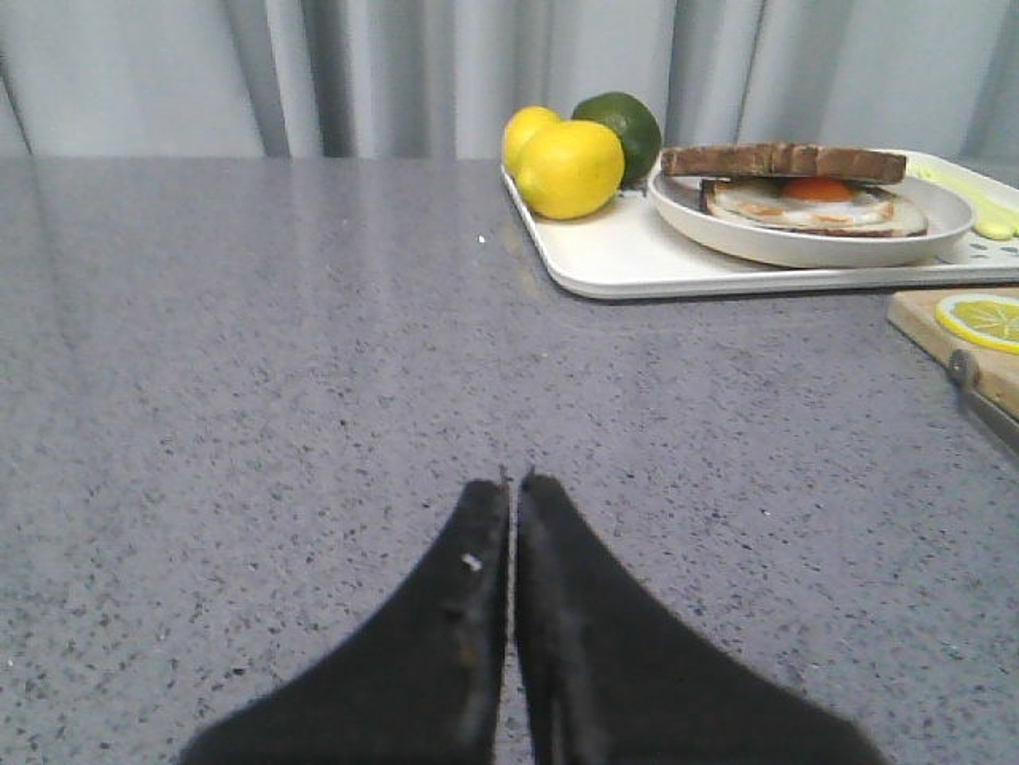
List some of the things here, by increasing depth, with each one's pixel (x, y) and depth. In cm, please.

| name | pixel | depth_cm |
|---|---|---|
| knife | [962, 368] | 34.7 |
| lemon slice | [981, 319] | 36.9 |
| wooden cutting board | [913, 311] | 39.1 |
| brown bread slice | [779, 158] | 45.1 |
| brown bread slice | [897, 222] | 48.4 |
| white tray | [624, 251] | 49.4 |
| white plate | [949, 215] | 49.9 |
| yellow lemon | [569, 169] | 50.9 |
| yellow lemon | [529, 120] | 58.3 |

